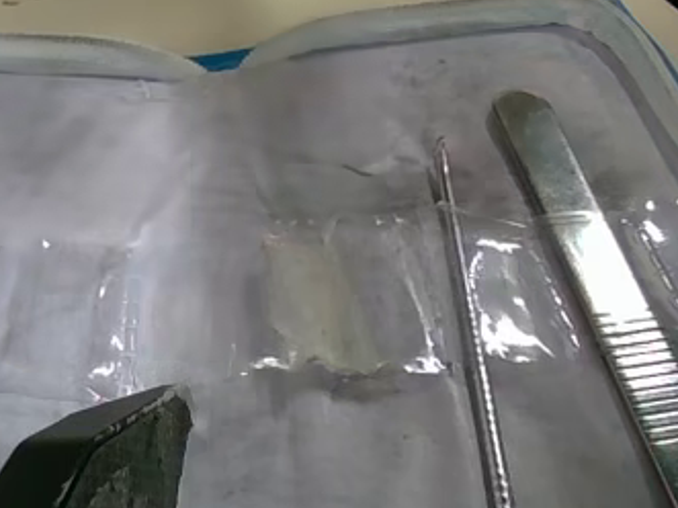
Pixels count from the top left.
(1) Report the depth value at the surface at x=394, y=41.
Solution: It's about 16.3 cm away.
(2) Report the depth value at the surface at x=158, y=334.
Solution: It's about 11.2 cm away.
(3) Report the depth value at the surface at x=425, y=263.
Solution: It's about 11.9 cm away.
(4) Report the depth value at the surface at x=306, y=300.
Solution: It's about 11.4 cm away.
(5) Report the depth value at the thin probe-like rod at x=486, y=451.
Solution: It's about 9.6 cm away.
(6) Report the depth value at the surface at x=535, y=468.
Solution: It's about 9.4 cm away.
